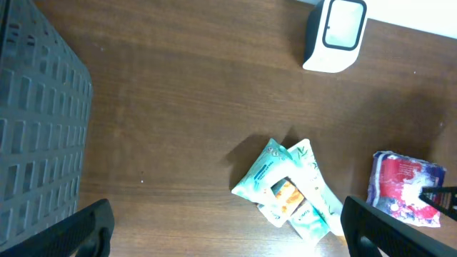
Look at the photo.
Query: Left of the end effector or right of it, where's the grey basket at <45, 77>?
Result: left
